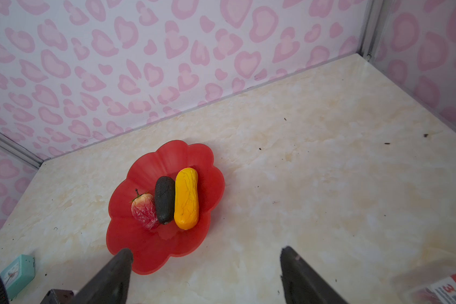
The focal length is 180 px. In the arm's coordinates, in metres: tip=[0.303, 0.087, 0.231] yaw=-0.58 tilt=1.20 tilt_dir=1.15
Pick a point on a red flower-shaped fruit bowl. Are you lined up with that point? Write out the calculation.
Red flower-shaped fruit bowl: at (161, 243)
Where the gripper would land, going straight down: (261, 295)
Gap right in the image ≈ -0.167 m
Gap up in the image ≈ 0.080 m
Image right, in the arm's axes = (cos(yaw), sin(yaw)) = (cos(-0.58), sin(-0.58)) = (0.836, -0.548)
Image up, in the arm's axes = (-sin(yaw), cos(yaw)) = (0.548, 0.836)
Move = gap right × image right + gap up × image up = -0.167 × (0.836, -0.548) + 0.080 × (0.548, 0.836) = (-0.096, 0.158) m
Target = tip + move = (0.303, 0.087) + (-0.096, 0.158) = (0.207, 0.245) m
Length of the move = √((-0.096)² + 0.158²) = 0.185 m
Lined up (within 0.02 m)? 0.185 ≥ 0.02, so no
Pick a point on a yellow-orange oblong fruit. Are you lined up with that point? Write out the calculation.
Yellow-orange oblong fruit: at (187, 197)
Where the gripper would land, going straight down: (261, 295)
Gap right in the image ≈ -0.102 m
Gap up in the image ≈ 0.141 m
Image right, in the arm's axes = (cos(yaw), sin(yaw)) = (cos(-0.58), sin(-0.58)) = (0.836, -0.548)
Image up, in the arm's axes = (-sin(yaw), cos(yaw)) = (0.548, 0.836)
Move = gap right × image right + gap up × image up = -0.102 × (0.836, -0.548) + 0.141 × (0.548, 0.836) = (-0.008, 0.174) m
Target = tip + move = (0.303, 0.087) + (-0.008, 0.174) = (0.295, 0.261) m
Length of the move = √((-0.008)² + 0.174²) = 0.174 m
Lined up (within 0.02 m)? 0.174 ≥ 0.02, so no
